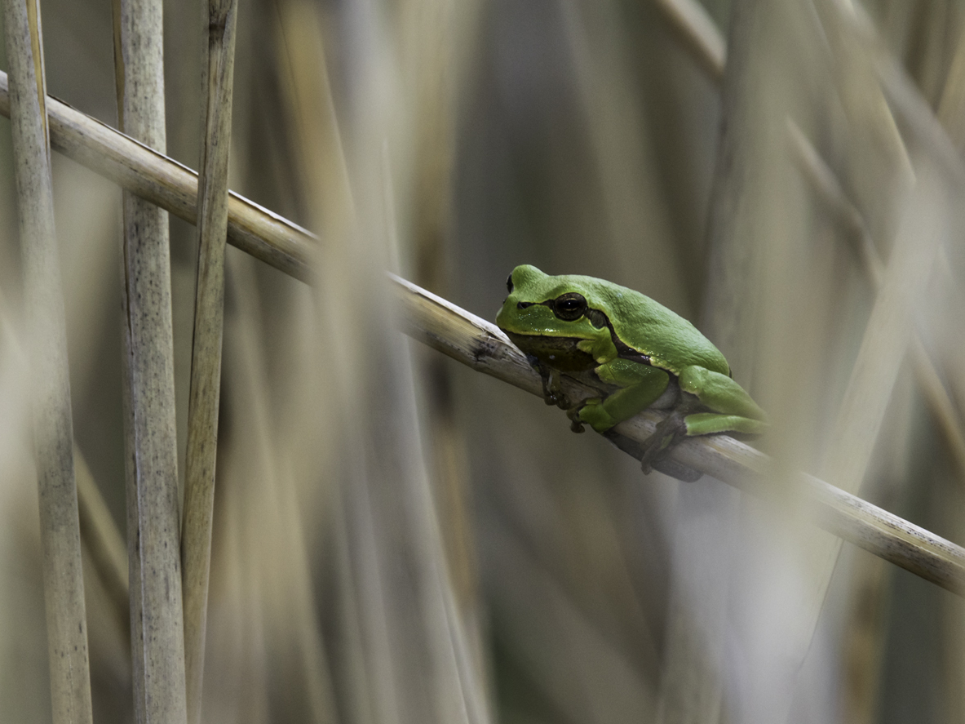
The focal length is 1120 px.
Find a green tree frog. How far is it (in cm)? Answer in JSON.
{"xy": [625, 358], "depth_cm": 15.8}
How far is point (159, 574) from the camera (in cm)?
11.9
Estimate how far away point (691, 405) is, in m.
0.149
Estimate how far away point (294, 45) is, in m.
0.146
